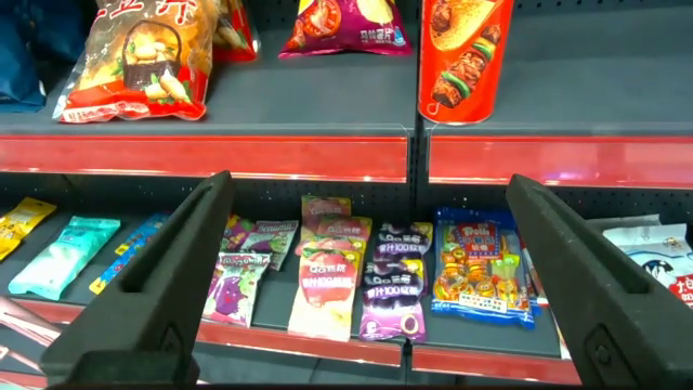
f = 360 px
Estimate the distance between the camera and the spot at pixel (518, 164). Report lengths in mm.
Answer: 273 millimeters
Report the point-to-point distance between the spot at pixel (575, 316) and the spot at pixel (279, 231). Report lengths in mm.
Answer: 718 millimeters
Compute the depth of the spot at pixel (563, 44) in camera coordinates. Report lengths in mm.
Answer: 391 millimeters
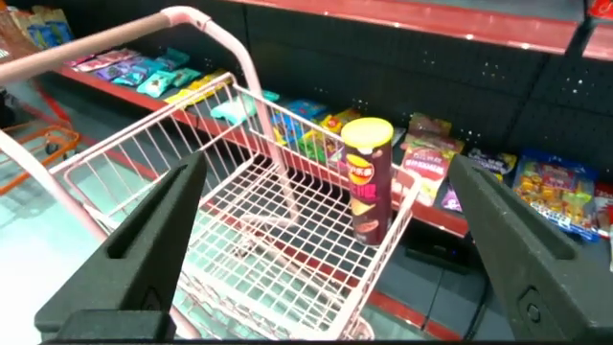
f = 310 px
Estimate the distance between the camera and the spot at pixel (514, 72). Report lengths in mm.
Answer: 715 millimeters
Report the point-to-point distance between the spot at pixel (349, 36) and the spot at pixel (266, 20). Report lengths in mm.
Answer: 285 millimeters
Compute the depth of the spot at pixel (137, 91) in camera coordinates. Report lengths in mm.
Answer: 1156 millimeters
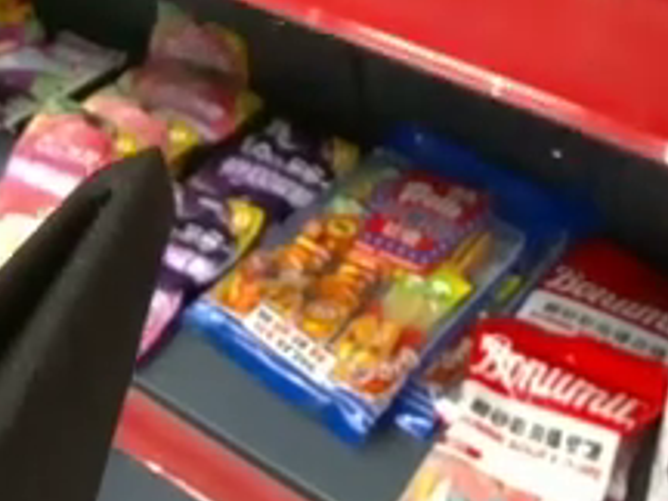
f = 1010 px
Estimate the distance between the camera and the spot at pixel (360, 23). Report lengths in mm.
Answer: 279 millimeters
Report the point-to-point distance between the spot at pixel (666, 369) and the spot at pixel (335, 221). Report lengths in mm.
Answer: 260 millimeters
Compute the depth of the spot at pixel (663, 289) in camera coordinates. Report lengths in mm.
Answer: 684 millimeters
